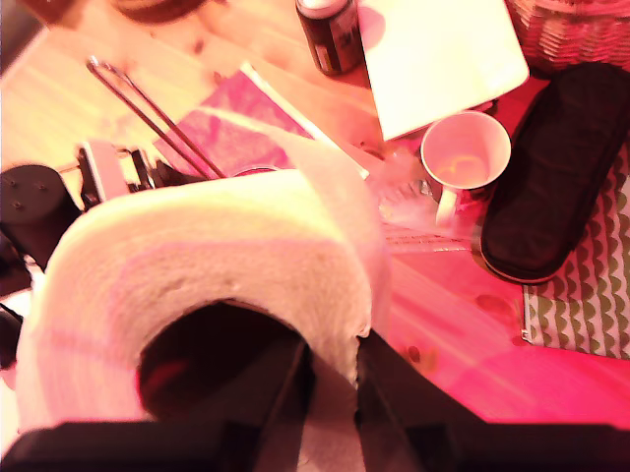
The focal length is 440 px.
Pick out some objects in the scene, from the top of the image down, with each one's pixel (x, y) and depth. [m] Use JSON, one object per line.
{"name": "dark drink can", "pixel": [331, 27], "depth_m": 0.498}
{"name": "wicker basket", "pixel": [553, 35], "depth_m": 0.448}
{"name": "white notebook", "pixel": [427, 61], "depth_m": 0.476}
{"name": "black pencil case", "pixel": [567, 144], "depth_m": 0.432}
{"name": "pink paper booklet", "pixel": [234, 148], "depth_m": 0.583}
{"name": "white mug", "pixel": [464, 150], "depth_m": 0.492}
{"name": "clear plastic bag", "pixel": [408, 208], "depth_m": 0.507}
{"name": "patterned fabric pouch", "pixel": [585, 307], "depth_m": 0.419}

